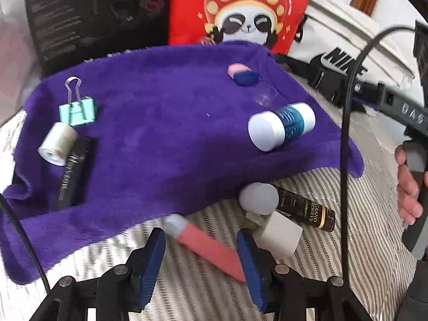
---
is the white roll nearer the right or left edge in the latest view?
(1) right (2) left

(2) left

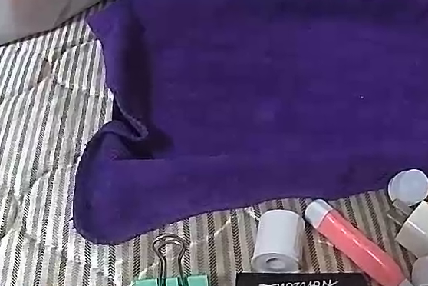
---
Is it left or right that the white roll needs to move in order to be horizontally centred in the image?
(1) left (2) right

(1) left

